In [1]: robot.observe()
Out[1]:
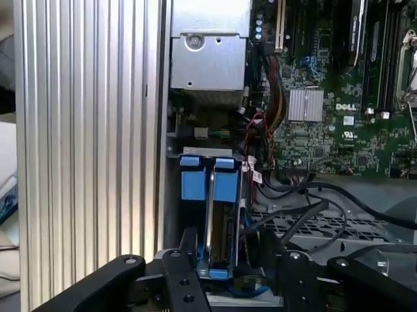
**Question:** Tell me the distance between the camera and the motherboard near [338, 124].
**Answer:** The camera's distance to the motherboard near [338, 124] comes out to 35 cm.

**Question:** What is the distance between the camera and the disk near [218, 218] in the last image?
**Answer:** The camera sees the disk near [218, 218] in the last image at a depth of 24 cm.

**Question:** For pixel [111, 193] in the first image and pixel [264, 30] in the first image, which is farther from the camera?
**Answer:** From the camera's viewpoint, the farther of pixel [111, 193] in the first image and pixel [264, 30] in the first image is pixel [111, 193] in the first image.

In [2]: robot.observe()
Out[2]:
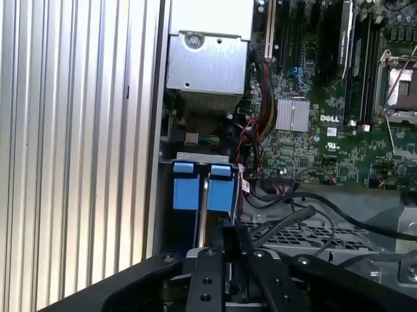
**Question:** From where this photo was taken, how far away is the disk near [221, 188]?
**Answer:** Along the camera's viewing axis, the disk near [221, 188] is 22 cm out.

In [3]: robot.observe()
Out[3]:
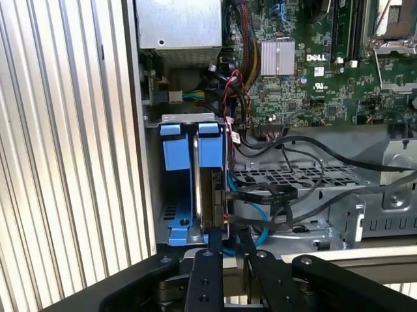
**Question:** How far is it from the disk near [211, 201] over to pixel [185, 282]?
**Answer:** The real-world distance between the disk near [211, 201] and pixel [185, 282] is approximately 15 cm.

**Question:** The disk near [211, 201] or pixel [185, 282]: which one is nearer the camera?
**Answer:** Looking at the disk near [211, 201] and pixel [185, 282], the camera sits closer to pixel [185, 282].

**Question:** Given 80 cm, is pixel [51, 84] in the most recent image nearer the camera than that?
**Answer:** yep

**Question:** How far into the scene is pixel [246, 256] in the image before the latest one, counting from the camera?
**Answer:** Measured from the camera, pixel [246, 256] in the image before the latest one is 11 cm away.

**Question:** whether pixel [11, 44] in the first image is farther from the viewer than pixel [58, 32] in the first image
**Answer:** yep

